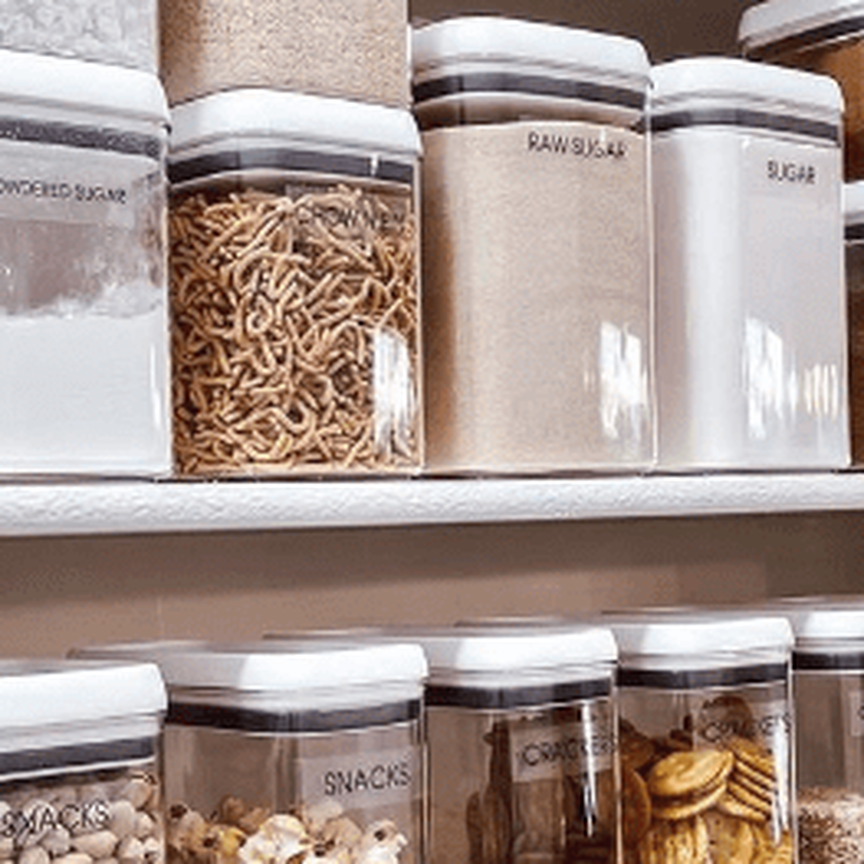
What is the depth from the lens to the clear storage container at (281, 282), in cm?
118.1
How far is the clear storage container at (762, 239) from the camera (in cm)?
141.7
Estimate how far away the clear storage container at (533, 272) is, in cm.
129.5
